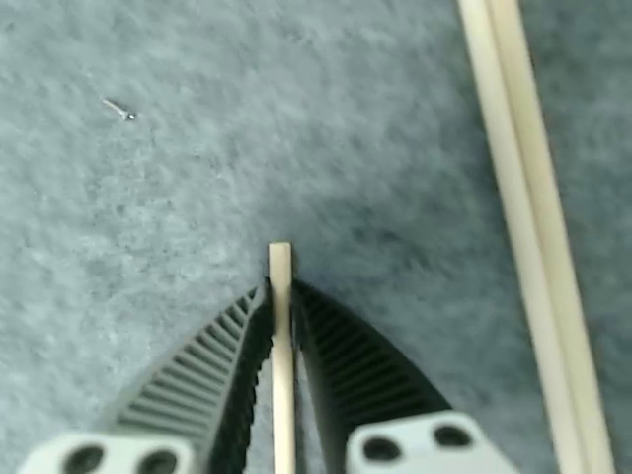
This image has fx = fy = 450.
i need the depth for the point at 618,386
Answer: It's about 5.4 inches away.
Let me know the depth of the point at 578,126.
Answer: 4.7 inches or so.
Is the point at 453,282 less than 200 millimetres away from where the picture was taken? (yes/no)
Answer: Yes
